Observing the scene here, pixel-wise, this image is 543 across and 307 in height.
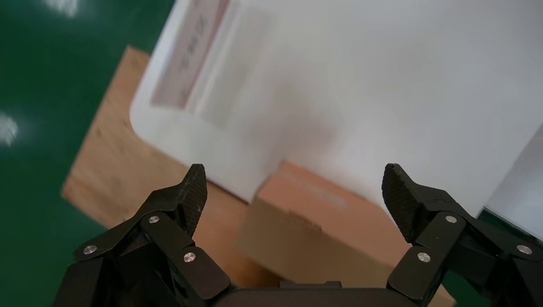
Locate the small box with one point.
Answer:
[321, 224]

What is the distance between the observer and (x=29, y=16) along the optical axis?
1.404 feet

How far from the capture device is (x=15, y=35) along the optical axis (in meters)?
0.434

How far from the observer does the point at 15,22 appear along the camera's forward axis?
43.0 cm

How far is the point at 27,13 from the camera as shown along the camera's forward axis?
427 mm
